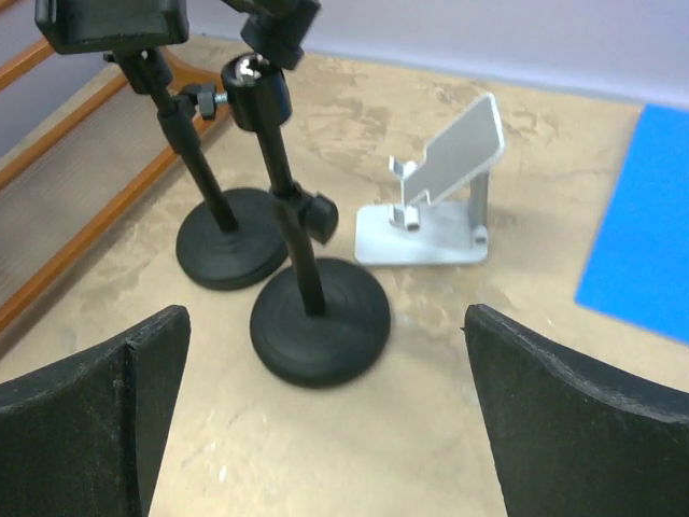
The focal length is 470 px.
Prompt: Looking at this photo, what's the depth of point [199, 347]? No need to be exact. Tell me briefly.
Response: Somewhere near 0.38 metres.

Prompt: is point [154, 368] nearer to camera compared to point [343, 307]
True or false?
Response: true

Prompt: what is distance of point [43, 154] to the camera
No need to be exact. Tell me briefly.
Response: I'd say 0.54 metres.

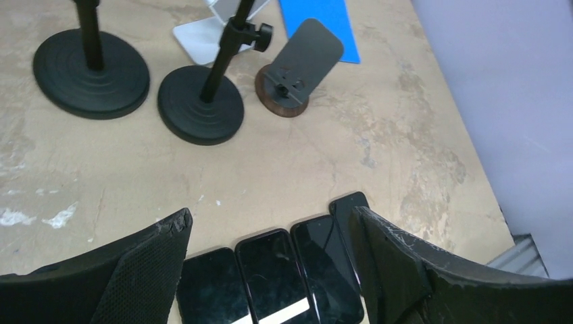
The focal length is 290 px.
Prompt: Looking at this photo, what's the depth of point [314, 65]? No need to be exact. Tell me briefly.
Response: Somewhere near 0.39 metres.

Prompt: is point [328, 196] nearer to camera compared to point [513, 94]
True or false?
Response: true

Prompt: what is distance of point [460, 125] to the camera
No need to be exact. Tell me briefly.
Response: I'd say 0.69 metres.

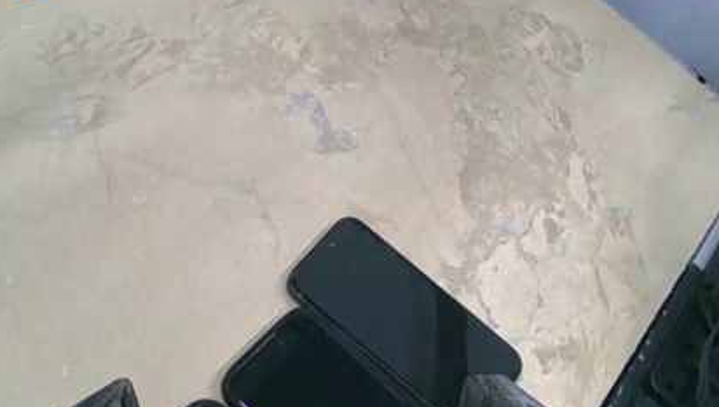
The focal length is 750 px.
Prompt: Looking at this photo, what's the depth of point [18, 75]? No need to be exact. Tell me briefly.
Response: Somewhere near 0.46 metres.

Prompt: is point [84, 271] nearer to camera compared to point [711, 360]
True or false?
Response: true

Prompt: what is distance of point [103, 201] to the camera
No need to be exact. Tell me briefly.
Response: I'd say 0.43 metres.

